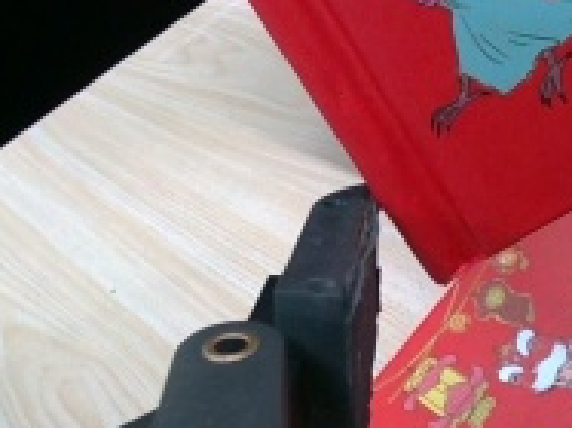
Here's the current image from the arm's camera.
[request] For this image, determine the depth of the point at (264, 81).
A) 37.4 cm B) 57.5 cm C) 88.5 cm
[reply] A)
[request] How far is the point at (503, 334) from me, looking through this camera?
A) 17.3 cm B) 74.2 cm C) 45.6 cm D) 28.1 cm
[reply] A)
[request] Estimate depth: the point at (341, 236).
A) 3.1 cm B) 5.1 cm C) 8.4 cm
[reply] C)
